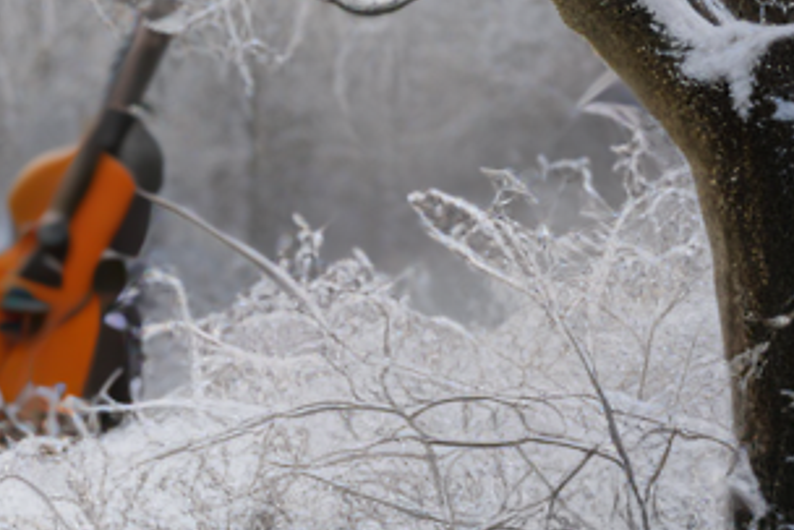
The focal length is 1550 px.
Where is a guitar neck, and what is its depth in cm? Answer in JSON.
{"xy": [111, 116], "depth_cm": 326.1}
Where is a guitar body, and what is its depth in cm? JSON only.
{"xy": [69, 301], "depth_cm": 318.3}
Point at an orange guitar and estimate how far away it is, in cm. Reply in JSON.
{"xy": [58, 270], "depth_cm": 318.1}
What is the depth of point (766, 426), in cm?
190.0
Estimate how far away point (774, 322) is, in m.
1.861
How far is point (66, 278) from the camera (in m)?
3.191
